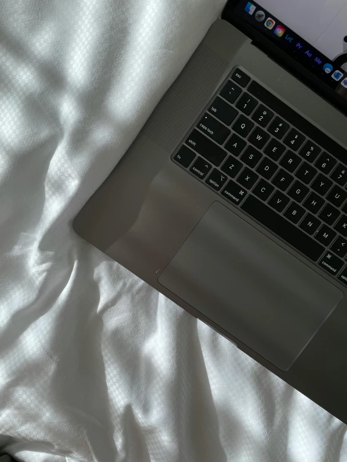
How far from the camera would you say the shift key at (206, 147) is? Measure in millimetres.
598 mm
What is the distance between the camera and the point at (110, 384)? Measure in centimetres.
65.4 cm
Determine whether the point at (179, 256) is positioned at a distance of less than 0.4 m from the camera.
no
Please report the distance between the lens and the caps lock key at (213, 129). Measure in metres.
0.597 m
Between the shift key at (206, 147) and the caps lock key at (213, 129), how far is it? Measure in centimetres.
1.9 cm
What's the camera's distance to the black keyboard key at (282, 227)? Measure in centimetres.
61.2 cm
